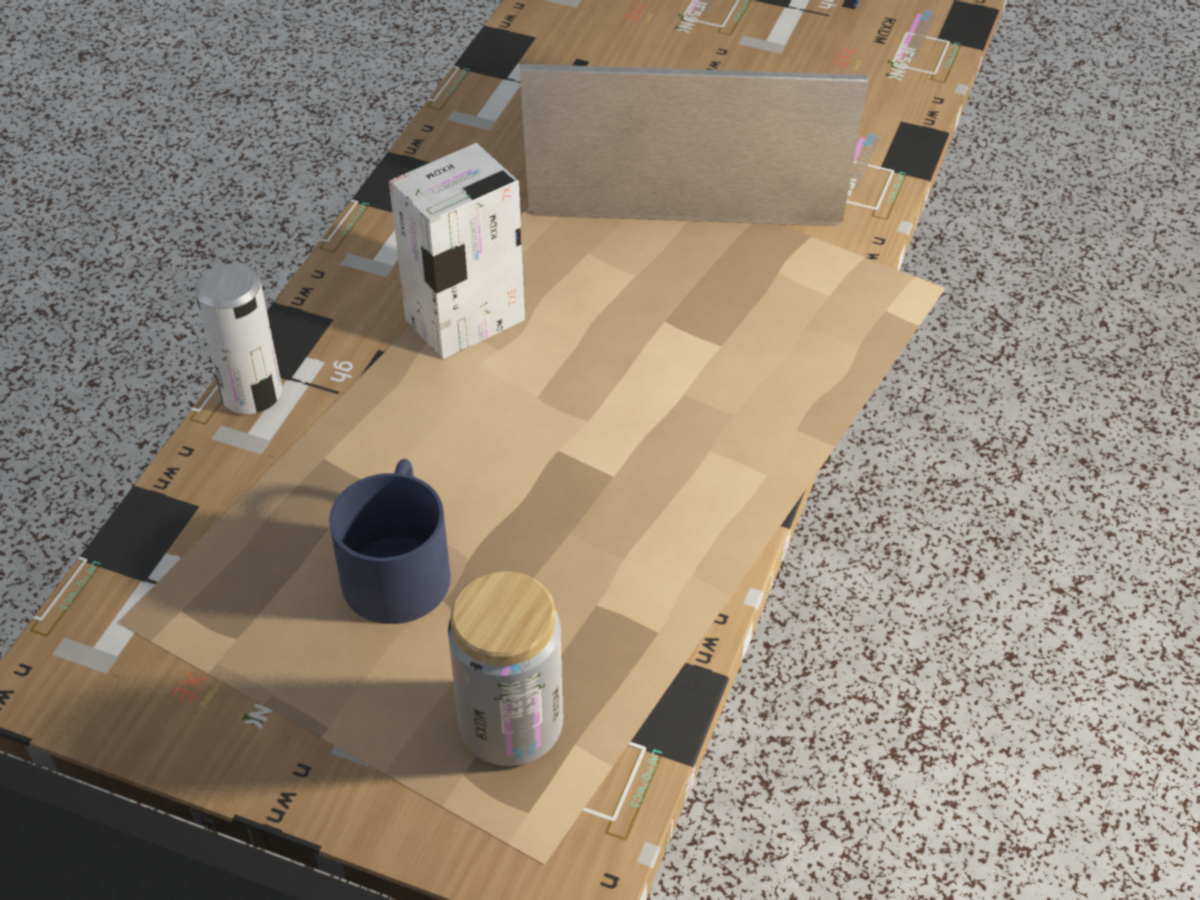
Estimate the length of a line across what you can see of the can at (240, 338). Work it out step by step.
True size ≈ 5.1 cm
Opposite edges: (208, 345), (270, 332)
Apparent size = √((270 - 208)² + (345 - 332)²) = 63 px
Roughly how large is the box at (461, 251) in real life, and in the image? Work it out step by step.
True size ≈ 17.4 cm
Opposite edges: (450, 154), (473, 344)
Apparent size = √((473 - 450)² + (344 - 154)²) = 191 px
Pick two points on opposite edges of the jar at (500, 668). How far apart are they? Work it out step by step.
True size ≈ 7.4 cm
Opposite edges: (452, 670), (560, 667)
Apparent size = √((560 - 452)² + (670 - 667)²) = 108 px
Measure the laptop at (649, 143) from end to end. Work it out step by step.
True size ≈ 30.4 cm
Opposite edges: (524, 140), (855, 150)
Apparent size = √((855 - 524)² + (150 - 140)²) = 331 px
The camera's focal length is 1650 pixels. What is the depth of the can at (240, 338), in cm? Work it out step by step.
Distance from the camera = focal length · true size / apparent size = 1650 · 5.1 / 63 = 133.6 cm
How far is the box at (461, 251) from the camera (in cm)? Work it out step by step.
Distance from the camera = focal length · true size / apparent size = 1650 · 17.4 / 191 = 150.3 cm
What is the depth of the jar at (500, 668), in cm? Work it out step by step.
Distance from the camera = focal length · true size / apparent size = 1650 · 7.4 / 108 = 113.1 cm
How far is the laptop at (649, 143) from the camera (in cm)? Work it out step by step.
Distance from the camera = focal length · true size / apparent size = 1650 · 30.4 / 331 = 151.5 cm
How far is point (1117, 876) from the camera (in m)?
1.976
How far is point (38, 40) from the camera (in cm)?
311.6
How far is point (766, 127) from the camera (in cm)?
149.2
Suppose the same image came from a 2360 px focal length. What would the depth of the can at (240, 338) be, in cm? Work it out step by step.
Distance from the camera = focal length · true size / apparent size = 2360 · 5.1 / 63 = 191.0 cm
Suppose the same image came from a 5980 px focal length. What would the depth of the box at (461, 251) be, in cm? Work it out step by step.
Distance from the camera = focal length · true size / apparent size = 5980 · 17.4 / 191 = 544.8 cm
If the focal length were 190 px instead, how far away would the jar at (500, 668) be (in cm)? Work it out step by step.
Distance from the camera = focal length · true size / apparent size = 190 · 7.4 / 108 = 13.0 cm
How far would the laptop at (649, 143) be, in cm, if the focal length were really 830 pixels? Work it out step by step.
Distance from the camera = focal length · true size / apparent size = 830 · 30.4 / 331 = 76.2 cm
